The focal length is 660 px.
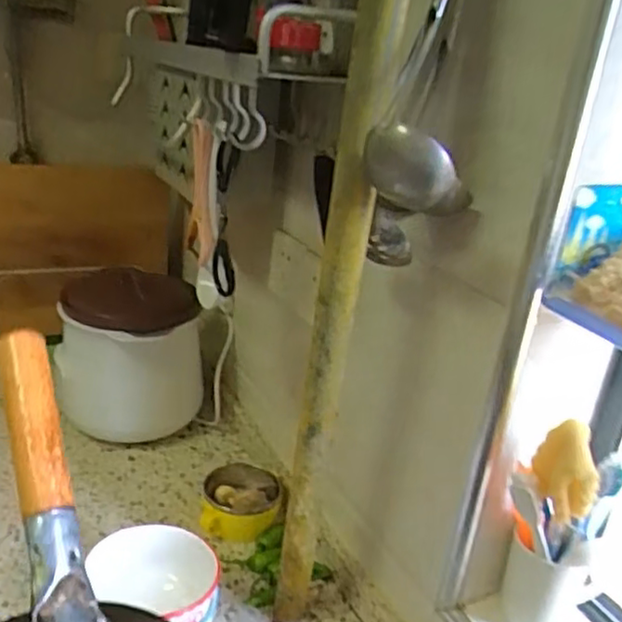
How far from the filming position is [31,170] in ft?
3.337

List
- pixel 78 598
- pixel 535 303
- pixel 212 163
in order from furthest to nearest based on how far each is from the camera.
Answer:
pixel 212 163 > pixel 535 303 > pixel 78 598

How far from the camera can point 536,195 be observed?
46.7 centimetres

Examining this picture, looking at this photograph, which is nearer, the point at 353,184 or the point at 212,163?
the point at 353,184

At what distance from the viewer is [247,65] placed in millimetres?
554

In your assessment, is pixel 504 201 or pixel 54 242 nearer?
pixel 504 201

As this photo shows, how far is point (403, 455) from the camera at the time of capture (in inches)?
25.51

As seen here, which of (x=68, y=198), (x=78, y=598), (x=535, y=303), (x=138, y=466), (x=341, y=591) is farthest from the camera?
(x=68, y=198)

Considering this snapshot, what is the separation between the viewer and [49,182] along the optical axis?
102.9cm

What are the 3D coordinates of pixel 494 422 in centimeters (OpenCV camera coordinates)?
(14.9, 9.1, 53.9)

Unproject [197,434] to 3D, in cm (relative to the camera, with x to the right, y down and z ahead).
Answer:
(-17.1, 18.5, 97.9)

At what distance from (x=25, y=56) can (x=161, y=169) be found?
495 millimetres

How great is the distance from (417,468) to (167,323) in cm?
40.9

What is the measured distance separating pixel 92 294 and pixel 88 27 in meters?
0.426

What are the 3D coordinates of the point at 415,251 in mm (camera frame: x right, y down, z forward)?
(93, -53, 593)

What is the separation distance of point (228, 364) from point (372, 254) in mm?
525

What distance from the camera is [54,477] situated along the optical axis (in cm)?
38.5

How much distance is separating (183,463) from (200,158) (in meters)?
0.445

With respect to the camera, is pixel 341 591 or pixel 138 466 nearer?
pixel 341 591

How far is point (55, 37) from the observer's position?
108.0cm

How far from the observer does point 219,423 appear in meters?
0.997

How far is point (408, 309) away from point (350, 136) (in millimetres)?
205

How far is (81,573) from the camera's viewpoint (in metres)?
0.373
